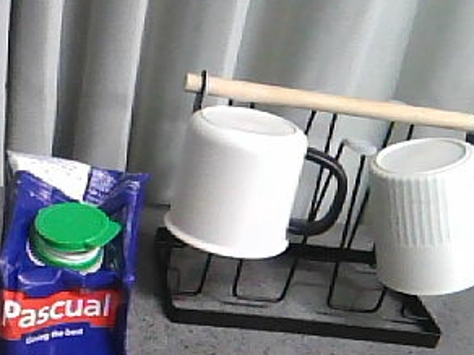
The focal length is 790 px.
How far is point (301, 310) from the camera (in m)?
0.662
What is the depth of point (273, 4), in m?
0.761
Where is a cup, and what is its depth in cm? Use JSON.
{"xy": [424, 216], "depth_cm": 57.8}
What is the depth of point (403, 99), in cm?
82.3
